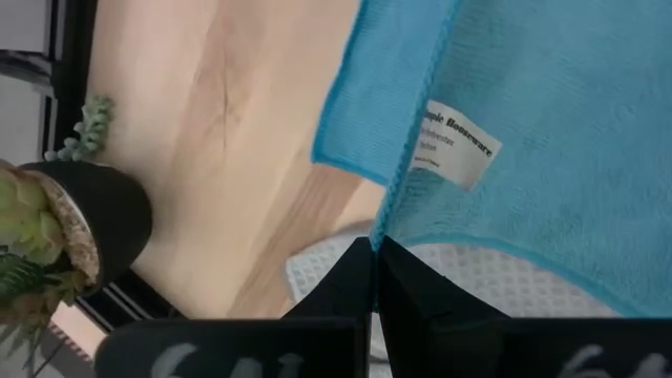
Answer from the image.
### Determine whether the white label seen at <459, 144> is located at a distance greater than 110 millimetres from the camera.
yes

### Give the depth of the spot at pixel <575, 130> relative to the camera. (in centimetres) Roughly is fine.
15 centimetres

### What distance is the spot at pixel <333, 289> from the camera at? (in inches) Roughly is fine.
3 inches

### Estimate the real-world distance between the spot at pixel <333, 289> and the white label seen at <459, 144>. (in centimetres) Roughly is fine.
12 centimetres

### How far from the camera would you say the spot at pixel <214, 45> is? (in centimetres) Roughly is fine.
21 centimetres

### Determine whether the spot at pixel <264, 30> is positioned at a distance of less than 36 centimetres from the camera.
yes

